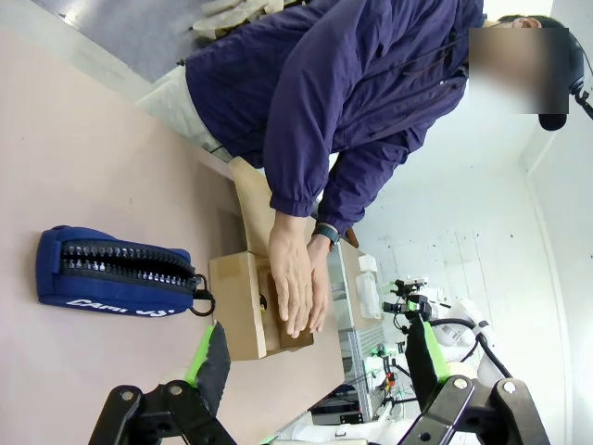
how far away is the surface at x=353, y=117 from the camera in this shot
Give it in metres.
0.645 m
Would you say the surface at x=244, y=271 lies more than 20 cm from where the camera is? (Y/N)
Y
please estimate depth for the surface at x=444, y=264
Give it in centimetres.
321.4 cm
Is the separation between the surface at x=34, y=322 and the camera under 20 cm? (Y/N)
N
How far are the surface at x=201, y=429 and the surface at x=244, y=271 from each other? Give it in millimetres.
484 mm
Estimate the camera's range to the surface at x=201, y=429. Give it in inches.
3.1 in
